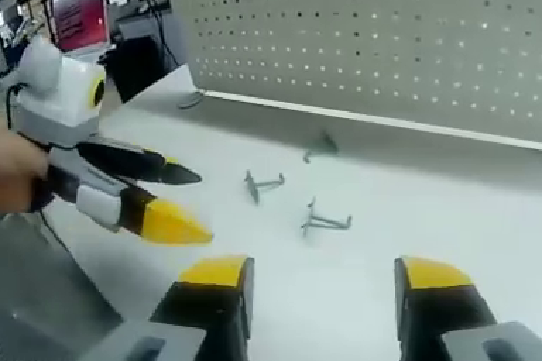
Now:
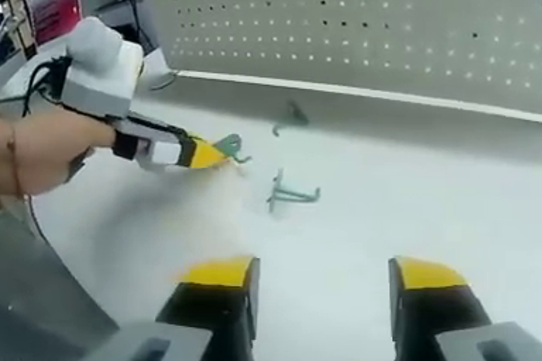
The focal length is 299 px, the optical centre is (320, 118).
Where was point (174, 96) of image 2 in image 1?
[202, 116]
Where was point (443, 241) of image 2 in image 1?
[466, 268]
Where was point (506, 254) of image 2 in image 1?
[522, 279]
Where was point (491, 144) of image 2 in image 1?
[512, 175]
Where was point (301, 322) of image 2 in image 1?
[332, 341]
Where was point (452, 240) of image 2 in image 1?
[474, 266]
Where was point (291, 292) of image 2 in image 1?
[323, 314]
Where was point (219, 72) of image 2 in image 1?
[247, 95]
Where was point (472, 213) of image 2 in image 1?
[492, 241]
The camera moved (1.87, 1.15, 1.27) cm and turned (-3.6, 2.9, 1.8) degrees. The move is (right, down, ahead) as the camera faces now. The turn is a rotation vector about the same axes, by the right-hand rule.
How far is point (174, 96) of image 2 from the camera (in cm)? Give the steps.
Same point in image 1: (202, 116)
Lens distortion: too large to triangulate
Depth by eye ≈ 46.6 cm
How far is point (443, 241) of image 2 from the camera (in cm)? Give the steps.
Same point in image 1: (466, 268)
Lens distortion: too large to triangulate
Depth by eye ≈ 21.7 cm
